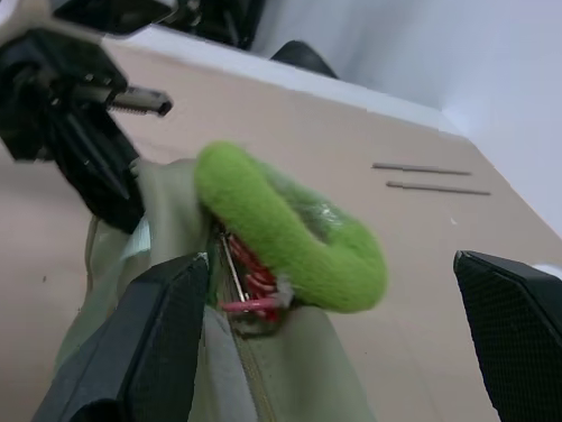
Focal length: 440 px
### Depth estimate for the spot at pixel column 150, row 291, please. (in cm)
7.7 cm.

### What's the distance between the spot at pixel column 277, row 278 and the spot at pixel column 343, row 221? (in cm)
3.7 cm.

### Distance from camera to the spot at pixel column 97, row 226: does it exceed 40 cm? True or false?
False.

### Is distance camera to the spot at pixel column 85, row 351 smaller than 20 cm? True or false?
True.

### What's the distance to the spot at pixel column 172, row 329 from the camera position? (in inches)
3.0 in.

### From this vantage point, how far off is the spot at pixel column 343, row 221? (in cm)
17.2 cm.

